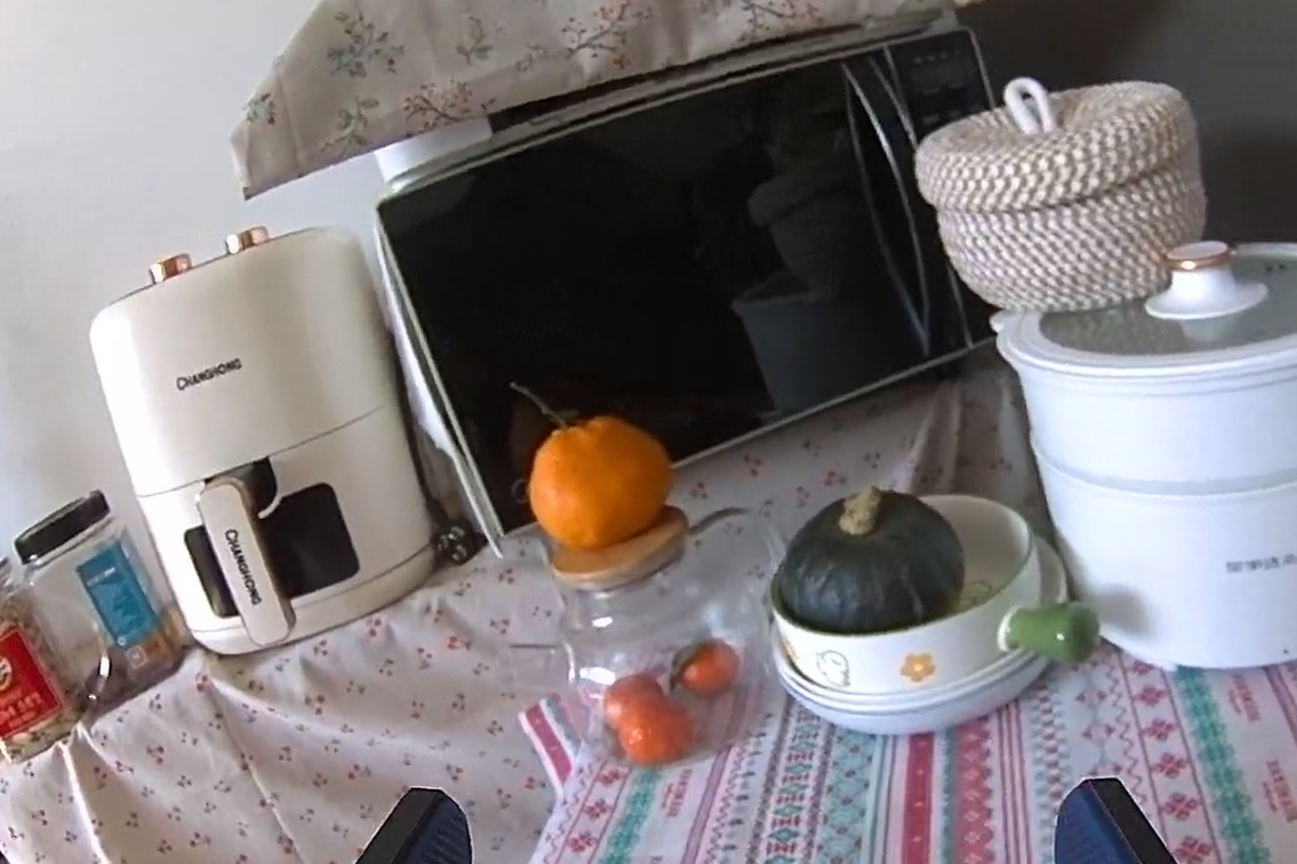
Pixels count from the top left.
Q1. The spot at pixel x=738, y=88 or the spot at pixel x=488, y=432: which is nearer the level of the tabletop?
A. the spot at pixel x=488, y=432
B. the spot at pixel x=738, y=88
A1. A

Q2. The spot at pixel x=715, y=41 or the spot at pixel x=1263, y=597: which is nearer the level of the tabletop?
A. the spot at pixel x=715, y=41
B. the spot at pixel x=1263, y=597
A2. B

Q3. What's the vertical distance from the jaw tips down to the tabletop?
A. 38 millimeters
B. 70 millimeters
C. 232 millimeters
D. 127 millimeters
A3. C

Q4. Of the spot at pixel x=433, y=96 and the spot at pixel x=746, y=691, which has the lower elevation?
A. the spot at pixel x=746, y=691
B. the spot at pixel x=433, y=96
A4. A

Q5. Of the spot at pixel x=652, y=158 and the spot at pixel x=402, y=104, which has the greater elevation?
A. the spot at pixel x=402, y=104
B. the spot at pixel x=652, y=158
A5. A

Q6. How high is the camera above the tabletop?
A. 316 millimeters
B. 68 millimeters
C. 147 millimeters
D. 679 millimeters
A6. A

